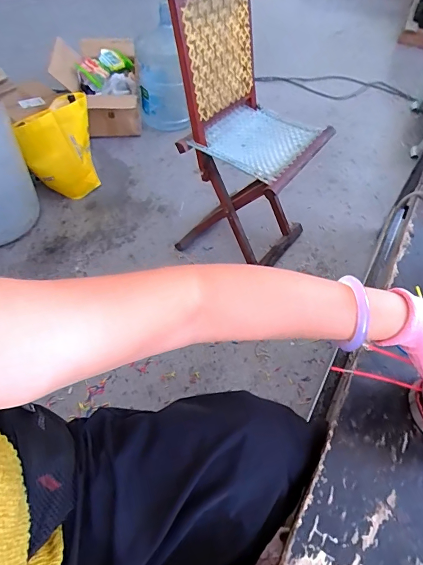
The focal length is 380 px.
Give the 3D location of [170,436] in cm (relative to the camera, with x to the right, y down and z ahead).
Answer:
(-4.6, 17.3, 42.6)

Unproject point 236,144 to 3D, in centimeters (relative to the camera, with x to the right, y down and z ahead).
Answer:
(7.0, -38.8, 106.3)

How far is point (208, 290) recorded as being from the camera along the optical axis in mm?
324

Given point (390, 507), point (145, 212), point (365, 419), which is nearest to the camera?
point (390, 507)

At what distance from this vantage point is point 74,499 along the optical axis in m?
0.41

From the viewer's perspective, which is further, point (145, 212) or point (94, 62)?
point (94, 62)

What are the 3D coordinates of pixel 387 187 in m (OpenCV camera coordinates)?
(0.765, -0.412, 1.637)

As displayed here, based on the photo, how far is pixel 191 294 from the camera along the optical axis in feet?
1.03

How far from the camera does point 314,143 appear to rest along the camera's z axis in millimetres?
1072

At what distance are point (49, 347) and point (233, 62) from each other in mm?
1072

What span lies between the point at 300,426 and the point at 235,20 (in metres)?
1.04

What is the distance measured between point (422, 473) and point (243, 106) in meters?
1.08

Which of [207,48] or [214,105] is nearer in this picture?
[207,48]

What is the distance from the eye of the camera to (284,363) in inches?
42.25

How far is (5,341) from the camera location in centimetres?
20.0

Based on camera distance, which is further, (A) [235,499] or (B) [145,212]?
(B) [145,212]

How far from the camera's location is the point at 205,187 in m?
1.56

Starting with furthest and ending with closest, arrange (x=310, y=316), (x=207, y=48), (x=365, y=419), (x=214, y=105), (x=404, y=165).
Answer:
(x=404, y=165) > (x=214, y=105) > (x=207, y=48) > (x=365, y=419) > (x=310, y=316)

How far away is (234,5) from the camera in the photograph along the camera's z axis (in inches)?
38.53

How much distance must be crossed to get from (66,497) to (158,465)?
10.2 cm

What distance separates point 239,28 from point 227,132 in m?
0.27

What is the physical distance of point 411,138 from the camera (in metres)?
1.81

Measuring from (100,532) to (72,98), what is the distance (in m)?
1.47
